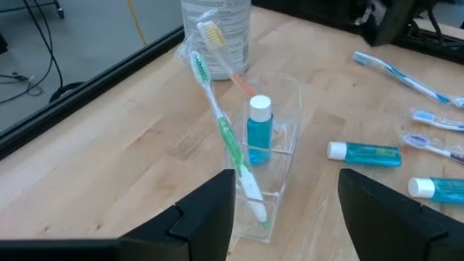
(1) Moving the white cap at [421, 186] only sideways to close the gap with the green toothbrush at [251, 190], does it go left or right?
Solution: left
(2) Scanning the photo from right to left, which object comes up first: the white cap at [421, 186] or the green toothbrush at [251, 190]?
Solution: the white cap
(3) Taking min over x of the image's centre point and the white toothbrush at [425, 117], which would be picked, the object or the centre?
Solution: the centre
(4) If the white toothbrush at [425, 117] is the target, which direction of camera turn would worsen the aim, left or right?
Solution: left
